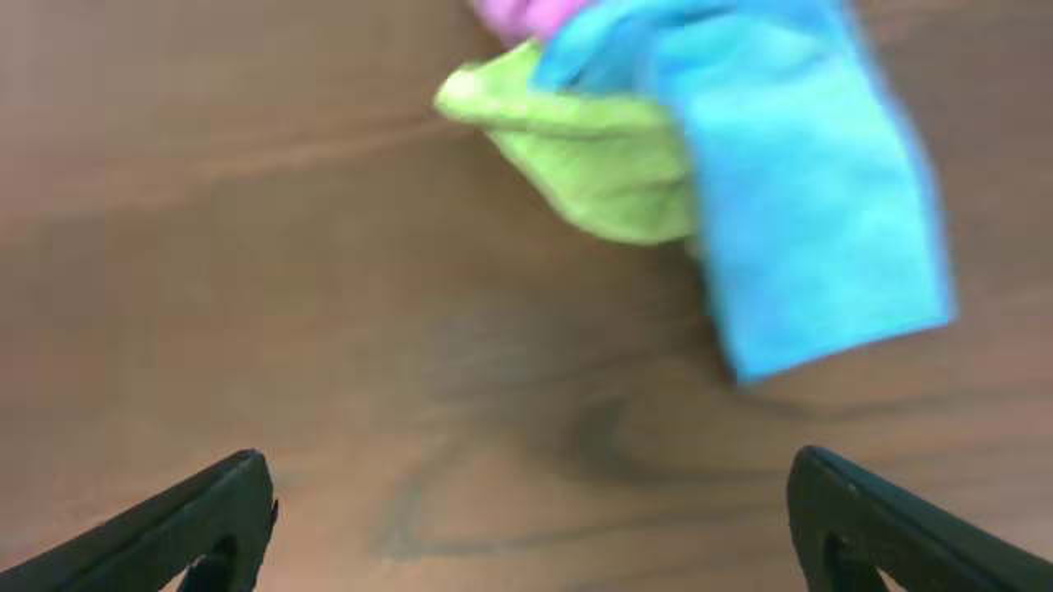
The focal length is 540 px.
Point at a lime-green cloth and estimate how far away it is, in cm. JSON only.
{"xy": [594, 147], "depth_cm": 27.3}
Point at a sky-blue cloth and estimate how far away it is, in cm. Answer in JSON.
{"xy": [820, 222], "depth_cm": 24.6}
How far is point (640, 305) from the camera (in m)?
0.28
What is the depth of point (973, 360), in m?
0.26
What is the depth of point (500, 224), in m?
0.30
